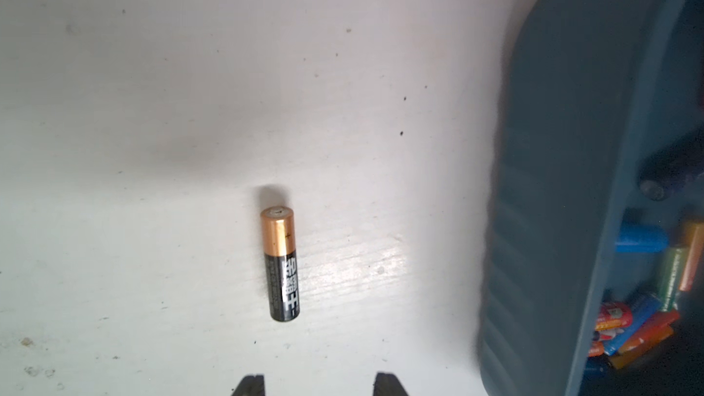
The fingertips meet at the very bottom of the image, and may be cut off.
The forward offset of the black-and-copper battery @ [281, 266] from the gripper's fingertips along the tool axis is 48 mm.
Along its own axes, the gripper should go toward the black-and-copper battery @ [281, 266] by 18 mm to the left and 6 mm up.
